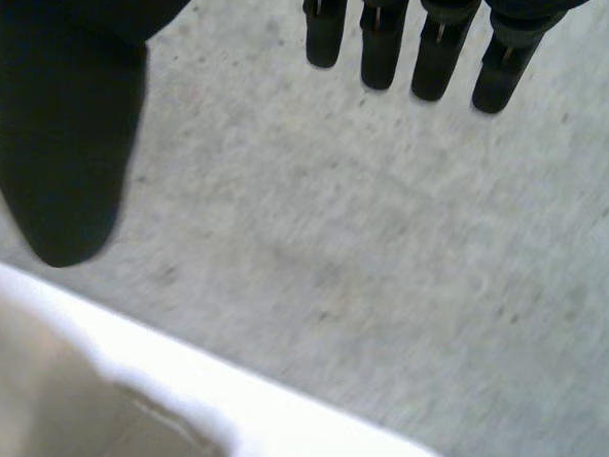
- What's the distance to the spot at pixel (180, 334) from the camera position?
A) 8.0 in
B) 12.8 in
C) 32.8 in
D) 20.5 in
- D
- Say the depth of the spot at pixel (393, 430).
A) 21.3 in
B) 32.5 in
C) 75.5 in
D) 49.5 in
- A
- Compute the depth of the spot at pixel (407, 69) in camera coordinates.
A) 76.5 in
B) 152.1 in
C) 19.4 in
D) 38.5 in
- C
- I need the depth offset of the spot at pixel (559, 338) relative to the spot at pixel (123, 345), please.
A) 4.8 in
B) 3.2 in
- B
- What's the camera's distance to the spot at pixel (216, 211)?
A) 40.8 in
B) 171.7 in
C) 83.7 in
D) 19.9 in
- D
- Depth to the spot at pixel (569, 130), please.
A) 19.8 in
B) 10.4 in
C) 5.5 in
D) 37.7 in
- A
